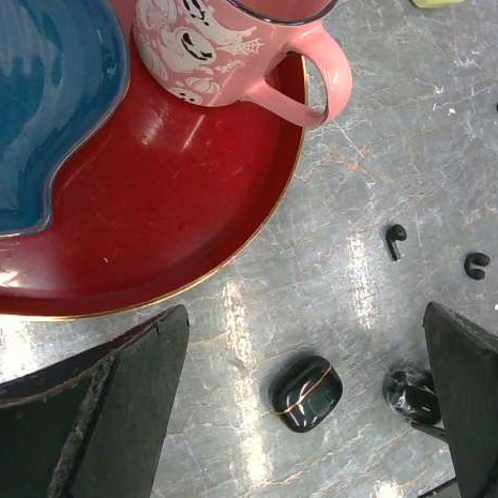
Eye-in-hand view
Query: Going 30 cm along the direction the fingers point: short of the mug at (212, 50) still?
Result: no
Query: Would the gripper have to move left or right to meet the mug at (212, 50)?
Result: left
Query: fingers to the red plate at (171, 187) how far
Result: 16.7 cm
